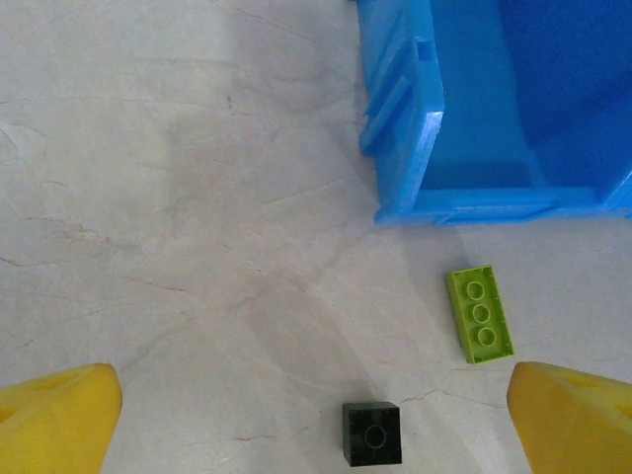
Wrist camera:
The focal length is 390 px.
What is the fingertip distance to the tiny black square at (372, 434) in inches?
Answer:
6.5
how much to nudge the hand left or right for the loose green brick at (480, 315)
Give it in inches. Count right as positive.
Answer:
+4.7
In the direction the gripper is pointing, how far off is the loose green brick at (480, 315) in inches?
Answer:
6.0
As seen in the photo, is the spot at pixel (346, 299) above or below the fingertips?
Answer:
above
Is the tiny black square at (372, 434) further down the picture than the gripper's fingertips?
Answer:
yes
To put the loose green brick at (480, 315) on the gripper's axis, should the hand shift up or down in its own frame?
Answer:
down
